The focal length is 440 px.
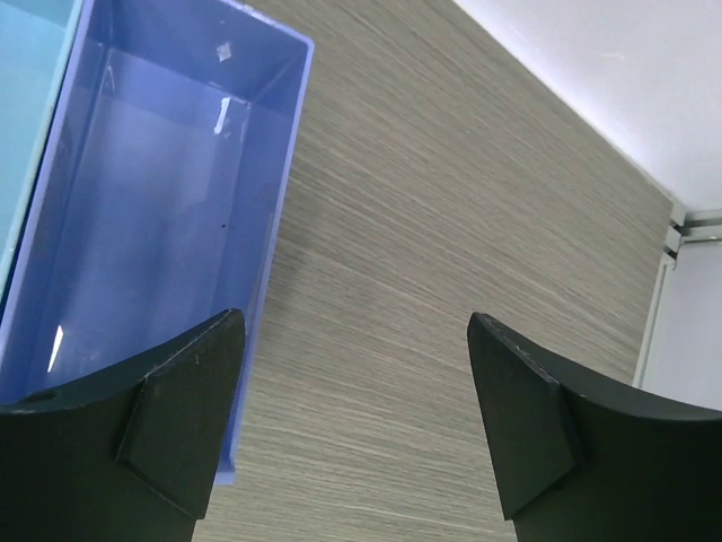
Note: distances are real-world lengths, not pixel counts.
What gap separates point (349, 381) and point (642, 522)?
0.200 m

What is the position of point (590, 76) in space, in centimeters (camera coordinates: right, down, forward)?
(17.5, -14.9, 33.6)

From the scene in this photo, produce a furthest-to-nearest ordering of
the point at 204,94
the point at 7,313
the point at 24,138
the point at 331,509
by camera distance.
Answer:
the point at 331,509 > the point at 204,94 > the point at 24,138 > the point at 7,313

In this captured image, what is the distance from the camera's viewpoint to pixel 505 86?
324 mm

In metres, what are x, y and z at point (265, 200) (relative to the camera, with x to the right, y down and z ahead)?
(-0.041, -0.030, 0.188)

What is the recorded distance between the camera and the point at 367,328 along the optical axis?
0.262m

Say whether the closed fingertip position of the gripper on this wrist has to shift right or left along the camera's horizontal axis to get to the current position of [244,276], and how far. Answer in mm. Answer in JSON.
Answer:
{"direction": "left", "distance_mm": 50}

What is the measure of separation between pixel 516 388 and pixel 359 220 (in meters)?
0.170

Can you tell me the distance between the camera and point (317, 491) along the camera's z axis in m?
0.245

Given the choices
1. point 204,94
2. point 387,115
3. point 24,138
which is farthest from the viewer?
point 387,115

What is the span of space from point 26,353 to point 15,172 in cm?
7.6

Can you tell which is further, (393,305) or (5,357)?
(393,305)

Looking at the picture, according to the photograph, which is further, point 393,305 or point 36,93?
point 393,305

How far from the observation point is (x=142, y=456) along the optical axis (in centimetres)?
8.2

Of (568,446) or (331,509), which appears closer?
(568,446)

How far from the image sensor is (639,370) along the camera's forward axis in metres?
0.404

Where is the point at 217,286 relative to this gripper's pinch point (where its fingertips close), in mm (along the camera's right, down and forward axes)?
(-69, -10, 69)

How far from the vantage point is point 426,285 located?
28.4 centimetres

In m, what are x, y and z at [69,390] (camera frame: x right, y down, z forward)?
(-0.055, 0.022, 0.081)

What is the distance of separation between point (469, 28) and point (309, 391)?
0.267 meters

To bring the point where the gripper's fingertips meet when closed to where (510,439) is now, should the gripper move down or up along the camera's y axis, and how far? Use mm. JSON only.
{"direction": "down", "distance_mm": 24}

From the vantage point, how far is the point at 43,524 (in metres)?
0.062

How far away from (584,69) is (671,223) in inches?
9.42

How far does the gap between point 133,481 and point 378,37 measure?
0.886 feet

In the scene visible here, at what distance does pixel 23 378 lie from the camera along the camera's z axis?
0.173m

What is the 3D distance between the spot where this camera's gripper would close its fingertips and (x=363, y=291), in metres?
0.113

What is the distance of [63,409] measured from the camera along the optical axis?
65 millimetres
